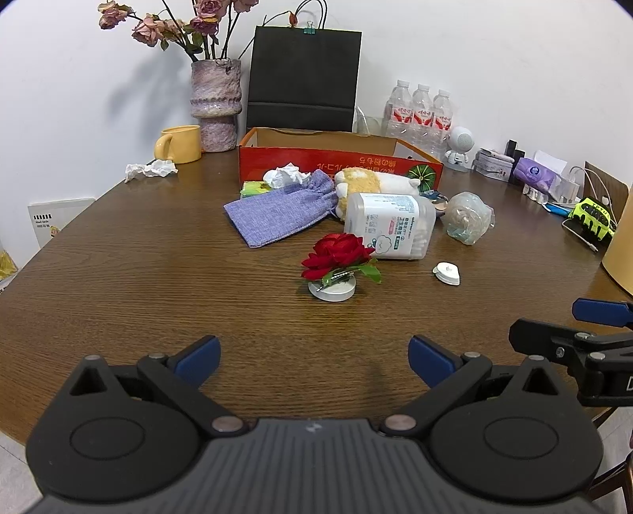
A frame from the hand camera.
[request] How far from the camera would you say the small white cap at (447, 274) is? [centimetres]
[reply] roughly 28.0 centimetres
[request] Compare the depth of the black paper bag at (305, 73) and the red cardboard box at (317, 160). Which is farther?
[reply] the black paper bag
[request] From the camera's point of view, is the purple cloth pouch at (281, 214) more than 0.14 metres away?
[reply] yep
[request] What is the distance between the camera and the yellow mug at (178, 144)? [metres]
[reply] roughly 0.557 metres
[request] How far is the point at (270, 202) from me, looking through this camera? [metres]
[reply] roughly 0.355 metres
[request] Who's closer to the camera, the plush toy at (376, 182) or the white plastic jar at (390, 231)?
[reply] the white plastic jar
